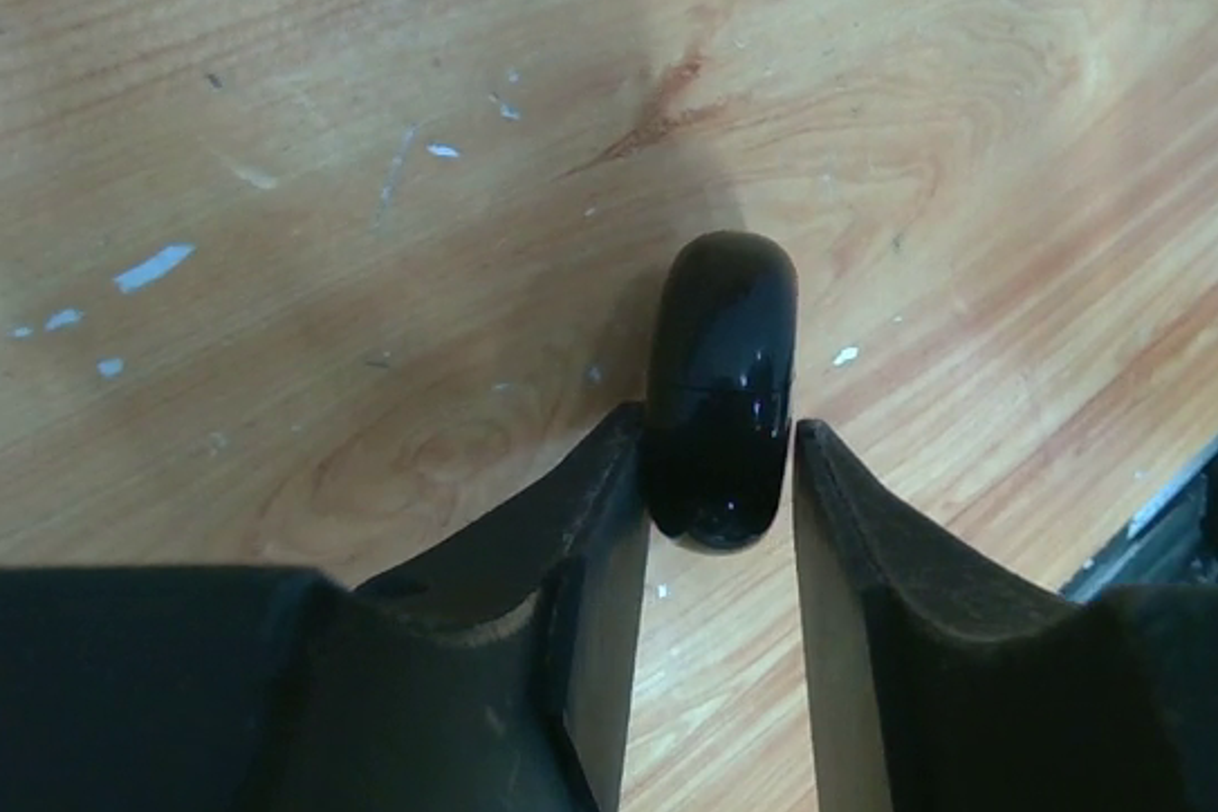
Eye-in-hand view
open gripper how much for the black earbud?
Best guess: 19 mm.
